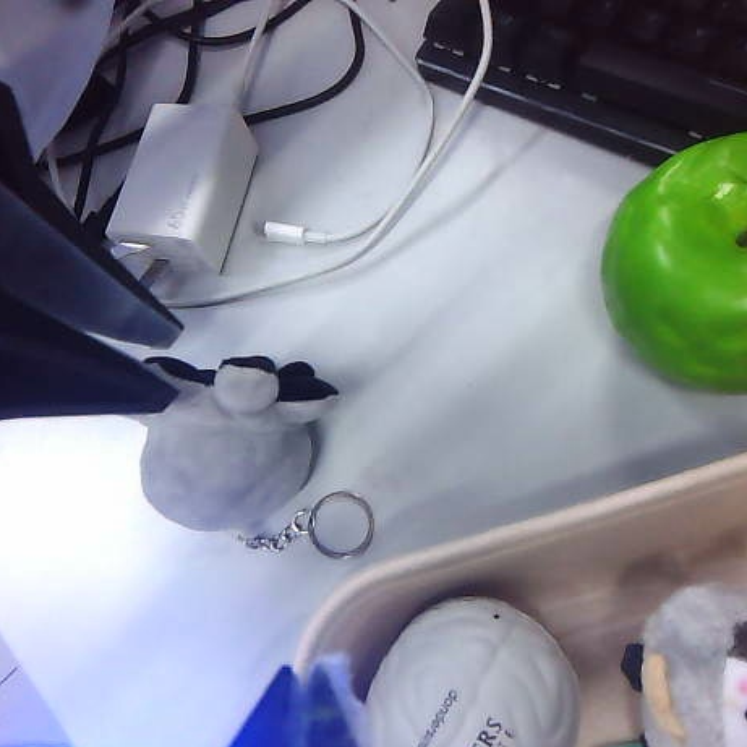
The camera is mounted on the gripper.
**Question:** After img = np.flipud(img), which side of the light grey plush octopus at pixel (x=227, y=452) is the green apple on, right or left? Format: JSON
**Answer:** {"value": "right"}

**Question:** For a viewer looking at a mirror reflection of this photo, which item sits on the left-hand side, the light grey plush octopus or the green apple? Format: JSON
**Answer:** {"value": "the green apple"}

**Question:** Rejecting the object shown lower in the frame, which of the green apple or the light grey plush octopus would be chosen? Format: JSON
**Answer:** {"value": "the green apple"}

